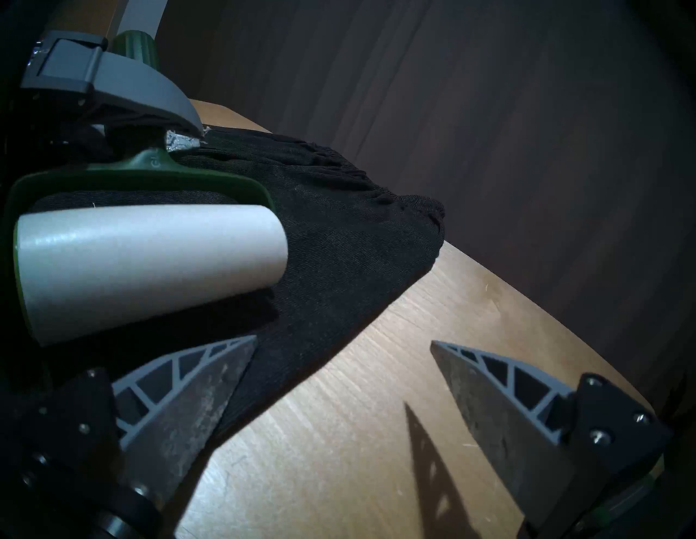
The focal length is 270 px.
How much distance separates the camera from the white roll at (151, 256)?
8.1 cm
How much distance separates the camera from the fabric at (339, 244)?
23.1 cm
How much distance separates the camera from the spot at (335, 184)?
38.7 cm
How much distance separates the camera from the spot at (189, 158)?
24.1 cm
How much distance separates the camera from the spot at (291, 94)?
135.7 cm
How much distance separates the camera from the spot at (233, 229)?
10.8 cm
